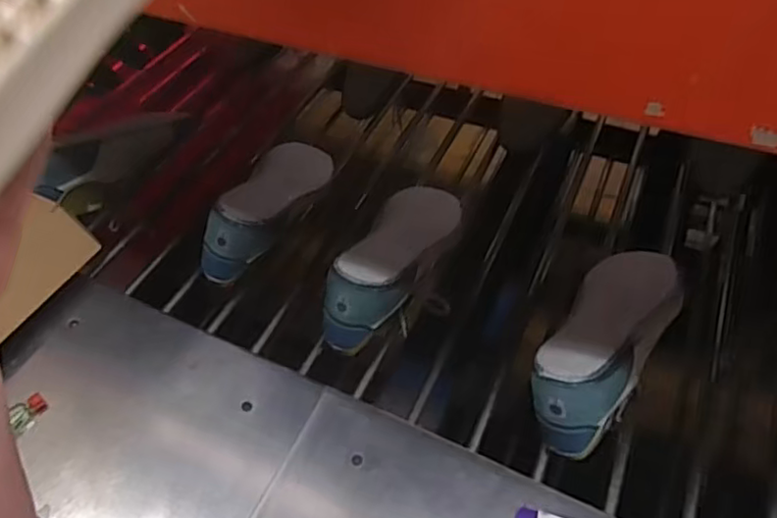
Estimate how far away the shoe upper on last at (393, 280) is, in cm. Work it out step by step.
Endpoints: (453, 195), (323, 341)
Real span: about 23.4 cm
Span in the image = sqrt((453 - 323)^2 + (341 - 195)^2) = 195 px
Focal length: about 640 px
Distance = focal length * real span / span in the image = 640 * 23.4 / 195 = 76.8 cm
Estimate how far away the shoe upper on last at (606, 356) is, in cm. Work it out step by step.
Endpoints: (663, 254), (546, 450)
Real span: about 23.5 cm
Span in the image = sqrt((663 - 546)^2 + (450 - 254)^2) = 228 px
Distance = focal length * real span / span in the image = 640 * 23.5 / 228 = 66.0 cm
